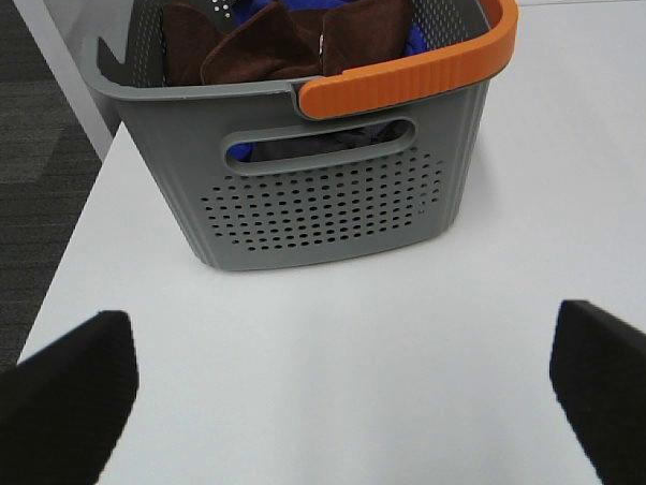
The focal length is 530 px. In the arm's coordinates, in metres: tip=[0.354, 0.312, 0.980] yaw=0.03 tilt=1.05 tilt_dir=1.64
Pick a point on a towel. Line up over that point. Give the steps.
Towel: pixel (289, 45)
Going straight down, the gripper lands: below the picture
Gap right in the picture ≈ -0.056 m
Gap up in the picture ≈ 0.367 m
Picture right, in the arm's axes = (cos(yaw), sin(yaw)) = (cos(0.03), sin(0.03)) = (1.000, 0.030)
Picture up, in the arm's axes = (-sin(yaw), cos(yaw)) = (-0.030, 1.000)
Move = gap right * picture right + gap up * picture up = -0.056 * (1.000, 0.030) + 0.367 * (-0.030, 1.000) = (-0.067, 0.365) m
Target = tip + move = (0.354, 0.312) + (-0.067, 0.365) = (0.287, 0.677) m
Distance to move = sqrt((-0.067)^2 + 0.365^2) = 0.371 m
Lined up already (within 0.02 m)? 0.371 >= 0.02, so no
